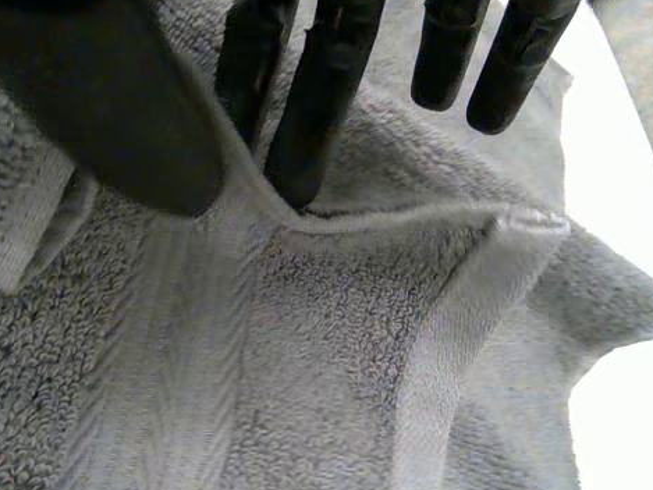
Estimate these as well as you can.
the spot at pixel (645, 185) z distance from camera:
60 cm
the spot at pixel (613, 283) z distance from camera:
24 cm
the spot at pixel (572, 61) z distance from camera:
61 cm
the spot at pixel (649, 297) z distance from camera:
24 cm
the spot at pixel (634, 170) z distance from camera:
59 cm
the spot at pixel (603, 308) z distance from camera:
24 cm
